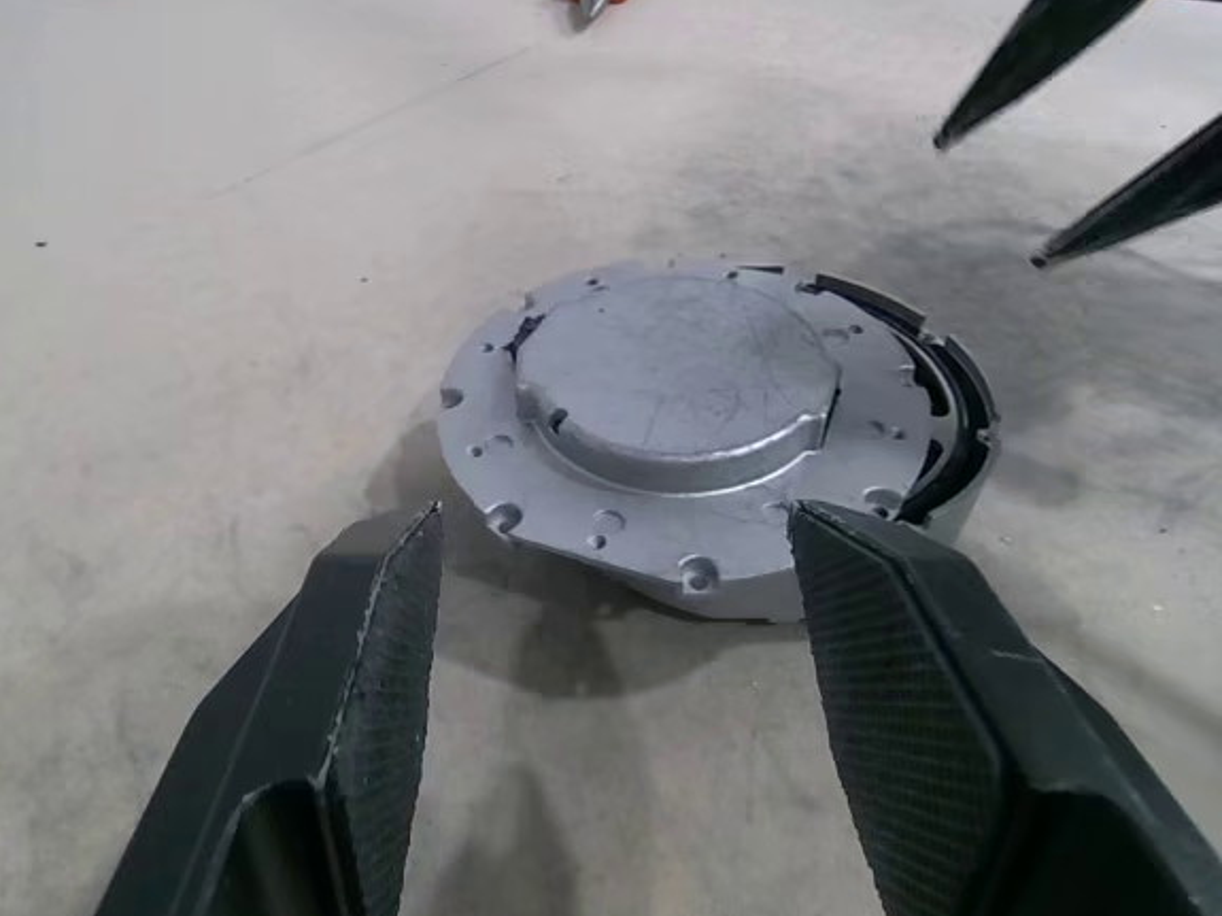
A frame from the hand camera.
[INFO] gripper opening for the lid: 11.4 centimeters
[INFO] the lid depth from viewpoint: 15.6 centimeters
